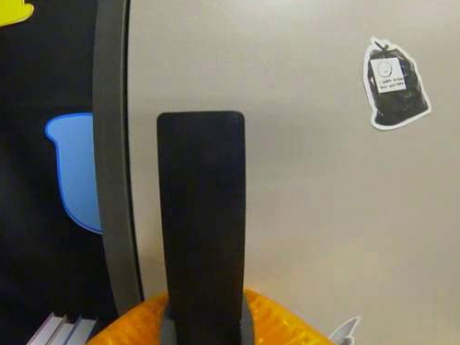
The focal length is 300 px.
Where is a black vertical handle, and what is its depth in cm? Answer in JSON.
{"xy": [199, 136], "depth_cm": 9.7}
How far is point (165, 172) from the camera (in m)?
0.100
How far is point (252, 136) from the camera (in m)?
0.132
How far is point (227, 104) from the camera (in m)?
0.131
